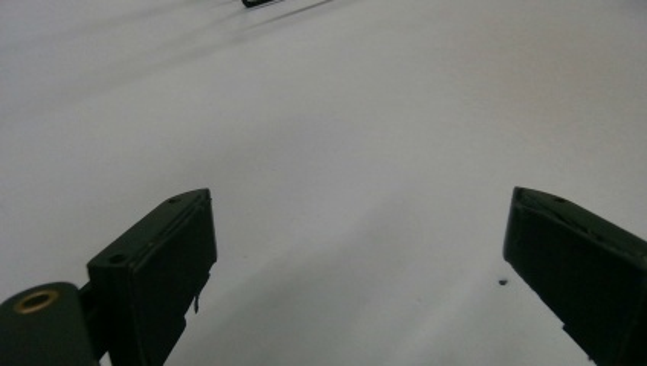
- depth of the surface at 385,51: 231 millimetres.
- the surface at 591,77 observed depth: 232 millimetres.
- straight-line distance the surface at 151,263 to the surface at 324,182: 105 millimetres.
